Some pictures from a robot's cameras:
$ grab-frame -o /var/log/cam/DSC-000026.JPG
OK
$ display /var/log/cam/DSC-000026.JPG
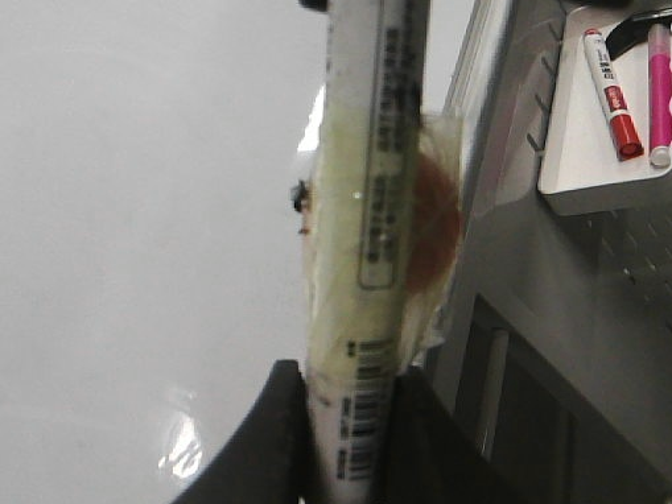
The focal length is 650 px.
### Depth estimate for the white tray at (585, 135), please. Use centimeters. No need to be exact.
46

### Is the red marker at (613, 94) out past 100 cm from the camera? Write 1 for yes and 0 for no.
0

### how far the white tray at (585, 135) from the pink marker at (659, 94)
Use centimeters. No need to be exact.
5

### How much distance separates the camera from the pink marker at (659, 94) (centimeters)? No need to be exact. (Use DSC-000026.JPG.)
44

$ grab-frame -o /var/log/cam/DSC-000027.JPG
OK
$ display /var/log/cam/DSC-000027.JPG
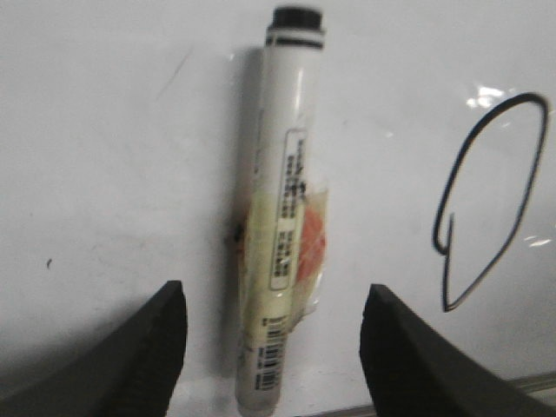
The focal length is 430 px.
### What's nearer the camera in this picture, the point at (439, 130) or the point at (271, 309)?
point at (271, 309)

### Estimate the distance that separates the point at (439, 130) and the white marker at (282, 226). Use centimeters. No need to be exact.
7

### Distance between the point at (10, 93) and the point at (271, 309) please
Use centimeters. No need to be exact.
9

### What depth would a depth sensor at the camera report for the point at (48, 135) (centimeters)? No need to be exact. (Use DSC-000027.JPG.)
11

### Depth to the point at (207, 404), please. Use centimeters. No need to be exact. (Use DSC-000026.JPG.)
22

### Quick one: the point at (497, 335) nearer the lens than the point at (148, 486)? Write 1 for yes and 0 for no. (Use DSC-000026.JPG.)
0

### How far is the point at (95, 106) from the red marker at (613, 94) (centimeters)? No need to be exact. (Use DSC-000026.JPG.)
36

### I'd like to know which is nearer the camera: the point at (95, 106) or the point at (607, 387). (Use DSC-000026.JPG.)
point at (95, 106)

